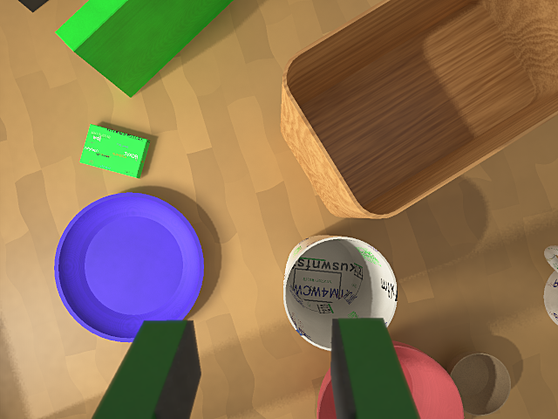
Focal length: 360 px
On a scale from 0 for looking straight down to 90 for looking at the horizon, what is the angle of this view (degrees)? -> Approx. 1°.
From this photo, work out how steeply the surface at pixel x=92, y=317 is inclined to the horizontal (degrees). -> Approx. 32°.
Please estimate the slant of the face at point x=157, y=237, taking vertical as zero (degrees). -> Approx. 90°.
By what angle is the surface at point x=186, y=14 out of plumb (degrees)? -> Approx. 0°.
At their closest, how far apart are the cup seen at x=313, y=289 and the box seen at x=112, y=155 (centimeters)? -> Approx. 19.8 cm.
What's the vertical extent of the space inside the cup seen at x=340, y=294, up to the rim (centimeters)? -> Approx. 12.8 cm.
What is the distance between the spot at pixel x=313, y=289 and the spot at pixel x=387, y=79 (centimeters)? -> Approx. 26.4 cm.
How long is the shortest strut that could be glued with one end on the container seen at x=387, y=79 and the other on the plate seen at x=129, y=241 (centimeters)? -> Approx. 14.4 cm.
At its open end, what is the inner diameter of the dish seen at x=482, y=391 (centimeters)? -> Approx. 6.6 cm.
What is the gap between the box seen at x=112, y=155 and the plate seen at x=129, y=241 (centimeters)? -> Approx. 1.9 cm.
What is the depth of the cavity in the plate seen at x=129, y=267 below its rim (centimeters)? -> Approx. 1.4 cm.
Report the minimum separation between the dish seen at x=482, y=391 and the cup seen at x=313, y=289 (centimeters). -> Approx. 13.4 cm.
